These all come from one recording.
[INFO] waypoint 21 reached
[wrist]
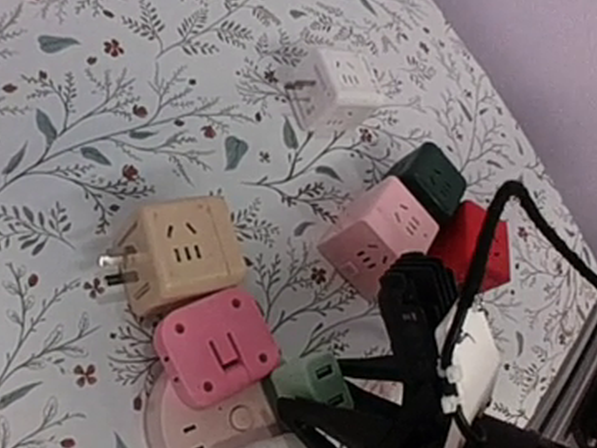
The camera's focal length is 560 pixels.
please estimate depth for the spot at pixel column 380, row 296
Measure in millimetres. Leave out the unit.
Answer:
237
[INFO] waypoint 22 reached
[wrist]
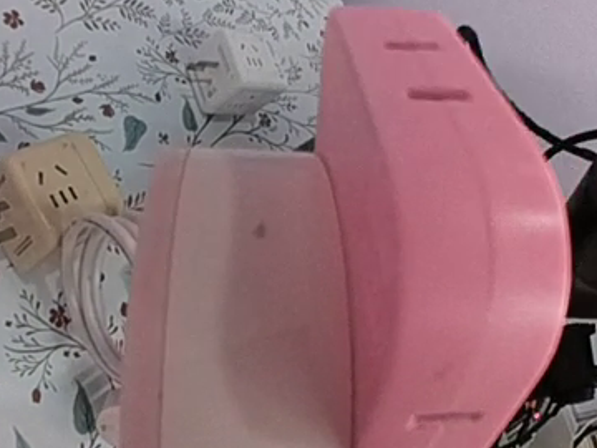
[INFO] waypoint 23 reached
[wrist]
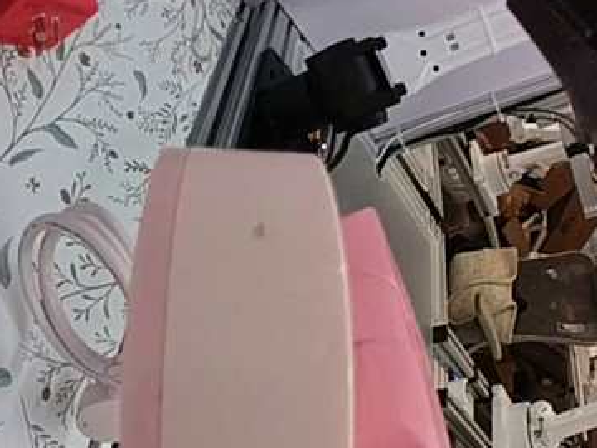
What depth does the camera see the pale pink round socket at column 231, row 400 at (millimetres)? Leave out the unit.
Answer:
62
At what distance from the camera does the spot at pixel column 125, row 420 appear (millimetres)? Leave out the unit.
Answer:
61
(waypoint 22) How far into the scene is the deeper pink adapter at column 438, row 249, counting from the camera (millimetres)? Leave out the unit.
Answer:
48
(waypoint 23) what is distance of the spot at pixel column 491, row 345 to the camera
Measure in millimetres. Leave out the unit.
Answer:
1701
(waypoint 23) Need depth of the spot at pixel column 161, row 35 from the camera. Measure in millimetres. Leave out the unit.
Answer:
487
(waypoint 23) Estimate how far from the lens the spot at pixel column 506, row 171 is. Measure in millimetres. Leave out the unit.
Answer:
1379
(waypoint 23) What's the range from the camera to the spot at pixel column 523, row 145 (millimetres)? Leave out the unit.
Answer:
1369
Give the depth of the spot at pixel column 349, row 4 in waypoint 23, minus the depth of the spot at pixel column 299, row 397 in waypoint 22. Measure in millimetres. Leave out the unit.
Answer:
665
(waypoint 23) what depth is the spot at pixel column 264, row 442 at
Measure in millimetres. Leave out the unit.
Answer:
61
